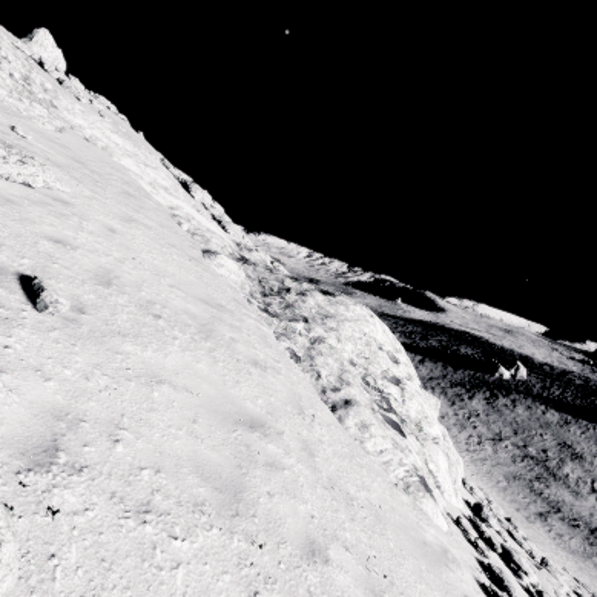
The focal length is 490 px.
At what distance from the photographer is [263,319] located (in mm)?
13052

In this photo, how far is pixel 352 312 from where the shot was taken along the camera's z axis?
16.1 metres

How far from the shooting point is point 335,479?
8.02m

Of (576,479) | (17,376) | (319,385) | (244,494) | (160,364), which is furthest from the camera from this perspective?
(576,479)

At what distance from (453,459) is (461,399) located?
4708cm

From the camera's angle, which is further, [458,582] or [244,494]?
[458,582]

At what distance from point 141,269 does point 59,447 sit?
5779 mm

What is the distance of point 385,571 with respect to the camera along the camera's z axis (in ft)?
22.5

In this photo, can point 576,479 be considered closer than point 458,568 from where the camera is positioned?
No

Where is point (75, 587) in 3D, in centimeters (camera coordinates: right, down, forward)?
(-160, 207, 334)

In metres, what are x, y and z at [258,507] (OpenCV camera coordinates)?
(-0.50, 2.42, 5.71)

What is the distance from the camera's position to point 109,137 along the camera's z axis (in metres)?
19.2

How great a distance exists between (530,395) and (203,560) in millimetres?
75013

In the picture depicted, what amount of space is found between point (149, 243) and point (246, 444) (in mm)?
6412

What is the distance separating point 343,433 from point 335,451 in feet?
4.32

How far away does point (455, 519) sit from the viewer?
12.4m

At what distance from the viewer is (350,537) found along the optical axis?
682 centimetres

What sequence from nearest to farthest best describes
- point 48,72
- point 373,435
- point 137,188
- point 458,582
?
point 458,582
point 373,435
point 137,188
point 48,72

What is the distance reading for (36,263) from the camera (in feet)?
22.1

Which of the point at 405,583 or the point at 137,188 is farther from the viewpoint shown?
the point at 137,188

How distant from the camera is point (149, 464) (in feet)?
16.3

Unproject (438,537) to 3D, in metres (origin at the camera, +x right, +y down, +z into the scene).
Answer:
(2.50, 4.45, 9.69)

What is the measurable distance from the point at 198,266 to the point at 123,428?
7972 millimetres
